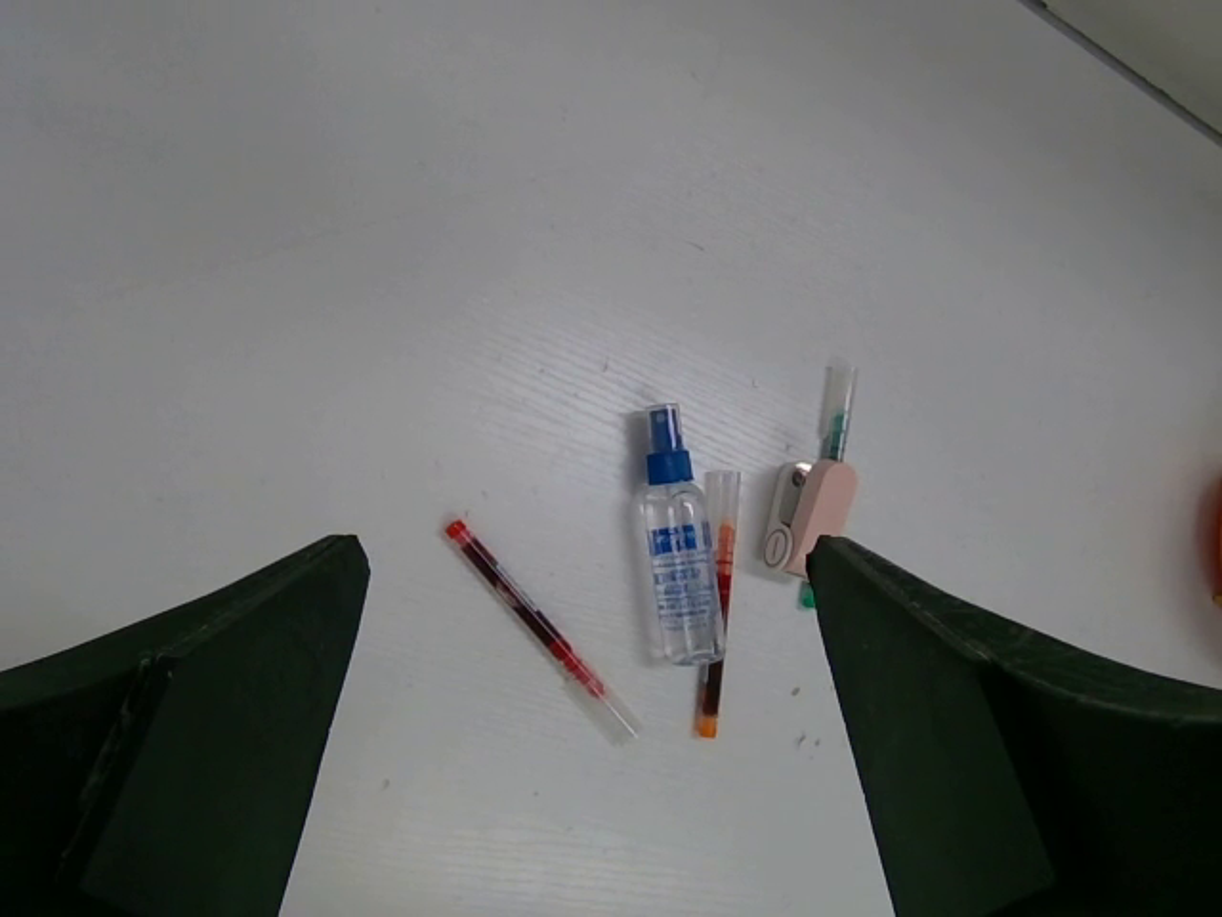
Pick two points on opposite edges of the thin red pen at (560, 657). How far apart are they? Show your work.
True size: about 14.3 cm
Edges: (447, 528), (631, 738)
Apparent size = sqrt((631 - 447)^2 + (738 - 528)^2) = 279 px
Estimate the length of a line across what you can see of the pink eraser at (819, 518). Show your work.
True size: about 2.7 cm
Edges: (795, 511), (844, 526)
Apparent size = sqrt((844 - 795)^2 + (526 - 511)^2) = 51 px
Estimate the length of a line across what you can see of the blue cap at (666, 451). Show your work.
True size: about 3.9 cm
Edges: (660, 405), (671, 482)
Apparent size = sqrt((671 - 660)^2 + (482 - 405)^2) = 78 px
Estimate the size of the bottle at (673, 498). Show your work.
True size: about 13.0 cm
Edges: (660, 405), (696, 664)
Apparent size = sqrt((696 - 660)^2 + (664 - 405)^2) = 261 px
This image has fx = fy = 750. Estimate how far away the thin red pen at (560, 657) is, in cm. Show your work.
Distance from the camera = focal length * true size / apparent size = 750 * 14.3 / 279 = 38.4 cm
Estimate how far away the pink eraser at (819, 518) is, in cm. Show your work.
Distance from the camera = focal length * true size / apparent size = 750 * 2.7 / 51 = 39.7 cm
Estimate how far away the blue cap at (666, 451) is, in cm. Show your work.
Distance from the camera = focal length * true size / apparent size = 750 * 3.9 / 78 = 37.5 cm
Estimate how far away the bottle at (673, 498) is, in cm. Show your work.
Distance from the camera = focal length * true size / apparent size = 750 * 13.0 / 261 = 37.4 cm
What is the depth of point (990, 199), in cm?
48.9
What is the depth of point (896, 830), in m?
0.108
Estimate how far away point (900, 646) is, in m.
0.106
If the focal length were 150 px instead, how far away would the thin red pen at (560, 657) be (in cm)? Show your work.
Distance from the camera = focal length * true size / apparent size = 150 * 14.3 / 279 = 7.7 cm
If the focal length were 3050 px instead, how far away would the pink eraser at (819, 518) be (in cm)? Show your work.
Distance from the camera = focal length * true size / apparent size = 3050 * 2.7 / 51 = 161.5 cm
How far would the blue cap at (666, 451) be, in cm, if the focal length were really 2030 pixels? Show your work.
Distance from the camera = focal length * true size / apparent size = 2030 * 3.9 / 78 = 101.5 cm
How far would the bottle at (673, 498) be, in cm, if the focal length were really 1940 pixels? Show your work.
Distance from the camera = focal length * true size / apparent size = 1940 * 13.0 / 261 = 96.6 cm
